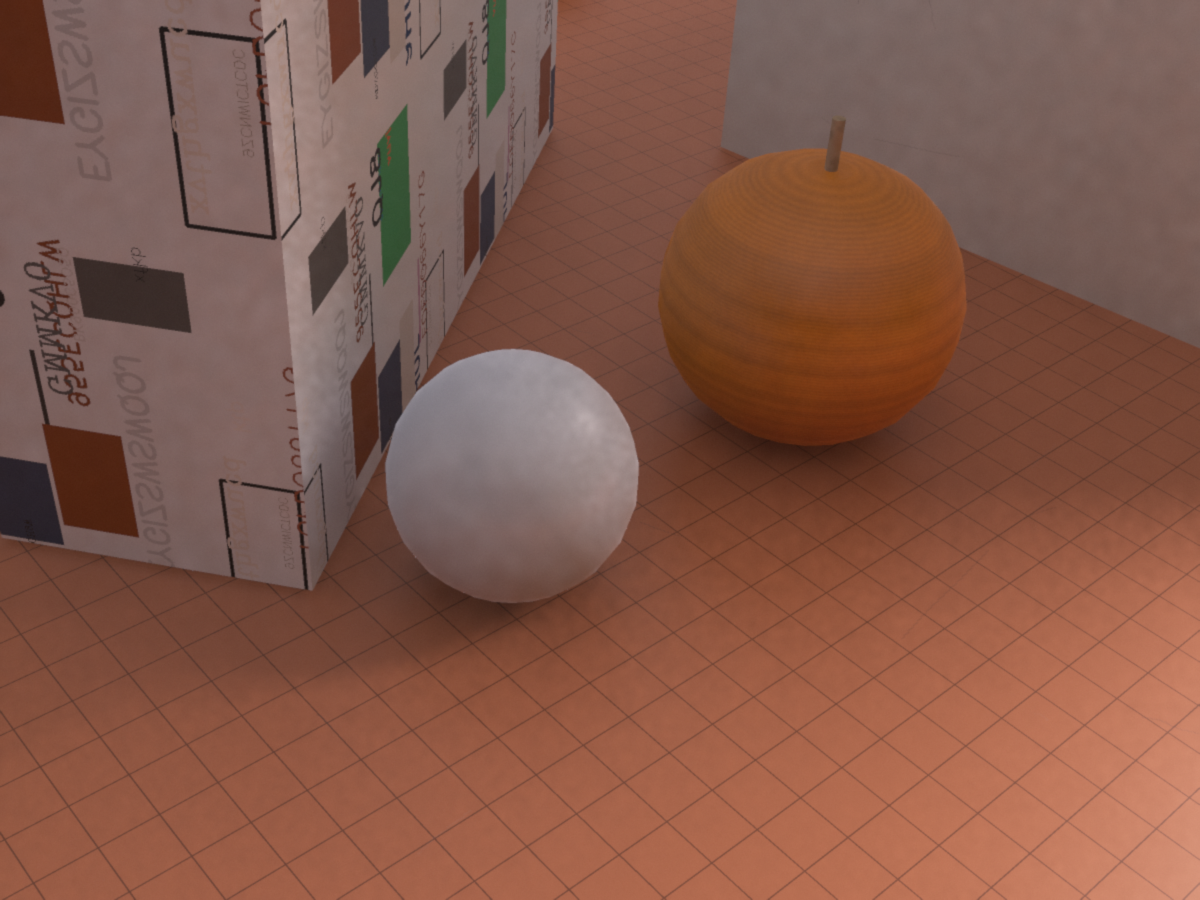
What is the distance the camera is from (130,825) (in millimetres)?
210

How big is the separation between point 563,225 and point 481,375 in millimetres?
139

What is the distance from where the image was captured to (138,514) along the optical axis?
24.8 cm

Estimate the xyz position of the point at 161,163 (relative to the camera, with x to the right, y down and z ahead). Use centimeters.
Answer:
(-6.2, -4.1, 20.6)

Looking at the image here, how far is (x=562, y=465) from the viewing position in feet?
0.744

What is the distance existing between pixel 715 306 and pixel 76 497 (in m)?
0.117

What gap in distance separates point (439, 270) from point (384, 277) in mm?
40

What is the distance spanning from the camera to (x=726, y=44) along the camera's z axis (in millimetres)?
468

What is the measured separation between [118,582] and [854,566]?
0.131m

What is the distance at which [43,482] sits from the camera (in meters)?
0.248

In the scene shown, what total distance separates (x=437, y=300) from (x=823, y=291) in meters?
0.089

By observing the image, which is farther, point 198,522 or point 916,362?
point 916,362

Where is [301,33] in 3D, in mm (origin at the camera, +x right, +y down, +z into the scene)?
(-42, -59, 205)

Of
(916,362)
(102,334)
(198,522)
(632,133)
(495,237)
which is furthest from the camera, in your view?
(632,133)

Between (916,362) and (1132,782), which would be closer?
(1132,782)

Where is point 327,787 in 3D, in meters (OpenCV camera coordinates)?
(-0.041, 0.051, 0.218)

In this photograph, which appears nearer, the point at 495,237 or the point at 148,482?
the point at 148,482

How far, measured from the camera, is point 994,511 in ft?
0.919

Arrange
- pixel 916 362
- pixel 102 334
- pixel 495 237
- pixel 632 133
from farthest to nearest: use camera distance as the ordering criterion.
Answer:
pixel 632 133, pixel 495 237, pixel 916 362, pixel 102 334

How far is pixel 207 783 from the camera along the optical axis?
21.7 centimetres

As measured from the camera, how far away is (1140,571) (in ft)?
0.879

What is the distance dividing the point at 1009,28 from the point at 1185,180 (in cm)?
5.3

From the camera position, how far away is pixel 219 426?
0.764ft
